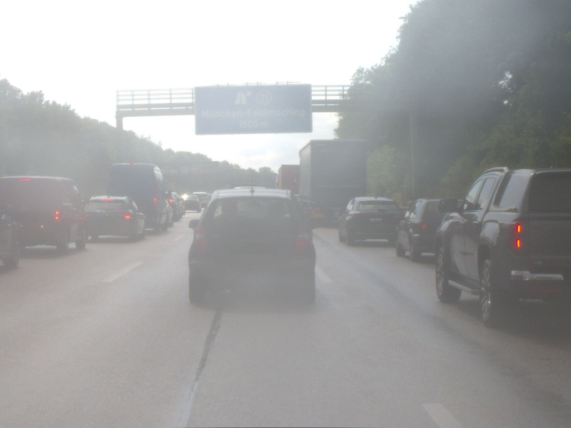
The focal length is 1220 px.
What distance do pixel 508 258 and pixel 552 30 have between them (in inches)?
1960

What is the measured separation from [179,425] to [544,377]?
146 inches

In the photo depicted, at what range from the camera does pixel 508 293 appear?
43.1 feet

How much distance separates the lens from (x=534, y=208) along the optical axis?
41.6ft

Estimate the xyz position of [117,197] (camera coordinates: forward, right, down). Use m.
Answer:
(37.65, -5.19, -0.49)

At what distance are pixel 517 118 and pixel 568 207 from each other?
6431 cm

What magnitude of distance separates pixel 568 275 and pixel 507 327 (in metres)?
0.83

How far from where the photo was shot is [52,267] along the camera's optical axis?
24.6 metres

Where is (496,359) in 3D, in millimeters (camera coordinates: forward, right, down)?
(11152, 1924, 1313)

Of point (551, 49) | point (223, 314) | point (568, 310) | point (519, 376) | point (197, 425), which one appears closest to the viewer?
point (197, 425)

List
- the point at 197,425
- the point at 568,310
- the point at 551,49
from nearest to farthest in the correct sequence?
the point at 197,425
the point at 568,310
the point at 551,49

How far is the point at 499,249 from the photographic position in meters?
12.6

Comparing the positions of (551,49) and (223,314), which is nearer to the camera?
(223,314)

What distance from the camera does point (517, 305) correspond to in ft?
43.4

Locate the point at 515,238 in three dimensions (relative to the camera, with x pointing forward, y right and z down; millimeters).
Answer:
(12973, 2430, 252)

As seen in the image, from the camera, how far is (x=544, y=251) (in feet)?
41.3

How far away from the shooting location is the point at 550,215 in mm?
12640

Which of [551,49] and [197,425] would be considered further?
[551,49]

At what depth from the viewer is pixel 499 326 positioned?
13250 millimetres

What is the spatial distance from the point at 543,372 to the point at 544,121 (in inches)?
2251

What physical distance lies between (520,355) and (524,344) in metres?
0.88

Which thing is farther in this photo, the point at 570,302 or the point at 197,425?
the point at 570,302

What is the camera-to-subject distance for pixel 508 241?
12839 mm
